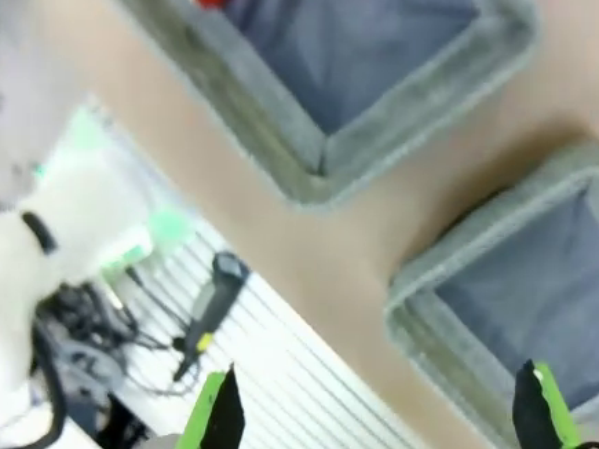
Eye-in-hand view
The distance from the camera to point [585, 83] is 35 cm.
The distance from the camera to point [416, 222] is 44 cm.
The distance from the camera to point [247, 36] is 42 cm.
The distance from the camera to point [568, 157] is 34 cm.
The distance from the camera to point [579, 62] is 34 cm.
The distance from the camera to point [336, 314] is 50 cm.
